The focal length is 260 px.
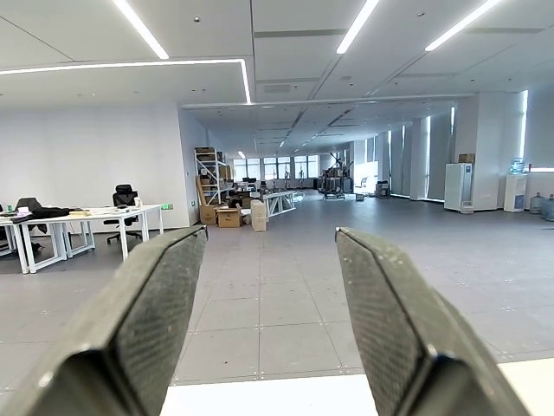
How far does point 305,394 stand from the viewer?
1.510ft

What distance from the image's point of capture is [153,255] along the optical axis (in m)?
0.069

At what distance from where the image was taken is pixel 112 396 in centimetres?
5.3

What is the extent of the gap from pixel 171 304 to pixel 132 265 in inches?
0.59

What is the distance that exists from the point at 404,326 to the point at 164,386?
0.061 meters

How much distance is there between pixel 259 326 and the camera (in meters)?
1.968

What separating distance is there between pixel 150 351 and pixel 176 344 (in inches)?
0.54

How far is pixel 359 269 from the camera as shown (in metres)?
0.077

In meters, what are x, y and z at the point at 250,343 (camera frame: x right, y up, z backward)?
(-0.177, -0.824, -1.772)

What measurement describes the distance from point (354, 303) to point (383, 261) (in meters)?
0.021

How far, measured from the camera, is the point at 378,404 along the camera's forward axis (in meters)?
0.067

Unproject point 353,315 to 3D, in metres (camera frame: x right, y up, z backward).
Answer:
(0.024, -0.030, -0.083)

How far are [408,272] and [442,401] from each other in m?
0.026

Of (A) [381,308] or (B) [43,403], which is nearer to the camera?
(B) [43,403]

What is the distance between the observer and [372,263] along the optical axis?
6.9 centimetres

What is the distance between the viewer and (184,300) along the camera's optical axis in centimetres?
8.0

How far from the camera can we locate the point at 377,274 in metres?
0.066

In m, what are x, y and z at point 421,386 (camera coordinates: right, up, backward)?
(0.029, -0.032, -0.052)
